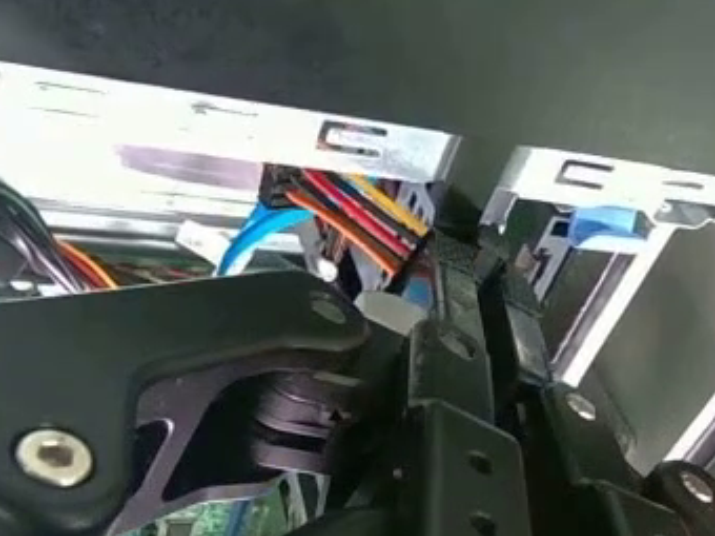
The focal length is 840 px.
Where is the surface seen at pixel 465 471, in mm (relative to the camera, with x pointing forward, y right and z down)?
(90, 12, 23)

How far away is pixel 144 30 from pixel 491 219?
0.08 metres

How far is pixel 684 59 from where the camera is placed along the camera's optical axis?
0.466 ft

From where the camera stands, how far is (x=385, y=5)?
12.4 centimetres

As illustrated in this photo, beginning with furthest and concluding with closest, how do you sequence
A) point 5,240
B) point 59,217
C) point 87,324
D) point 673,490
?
point 59,217 > point 5,240 > point 673,490 > point 87,324

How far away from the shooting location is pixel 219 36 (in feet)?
0.40

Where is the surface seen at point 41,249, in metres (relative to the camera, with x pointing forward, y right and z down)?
(0.255, -0.094, -0.005)

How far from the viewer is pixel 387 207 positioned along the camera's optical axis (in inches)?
6.77

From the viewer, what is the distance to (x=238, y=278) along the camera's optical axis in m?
0.11

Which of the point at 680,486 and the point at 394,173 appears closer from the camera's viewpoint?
the point at 680,486

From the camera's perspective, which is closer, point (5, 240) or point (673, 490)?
point (673, 490)

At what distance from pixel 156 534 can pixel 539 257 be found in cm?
33.4

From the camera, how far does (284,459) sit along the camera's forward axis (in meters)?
0.12

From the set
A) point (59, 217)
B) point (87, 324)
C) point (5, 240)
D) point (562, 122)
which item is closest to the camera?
point (87, 324)

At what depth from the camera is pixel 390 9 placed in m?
0.12

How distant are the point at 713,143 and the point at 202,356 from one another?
0.11 meters

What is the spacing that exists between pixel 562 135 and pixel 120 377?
0.299ft

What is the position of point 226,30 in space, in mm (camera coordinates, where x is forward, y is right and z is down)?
(121, -18, -33)

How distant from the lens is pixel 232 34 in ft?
0.40

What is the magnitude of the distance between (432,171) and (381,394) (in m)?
0.05

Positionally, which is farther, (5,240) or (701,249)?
(701,249)

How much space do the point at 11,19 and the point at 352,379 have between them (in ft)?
0.21

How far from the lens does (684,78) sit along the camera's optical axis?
14.5 cm
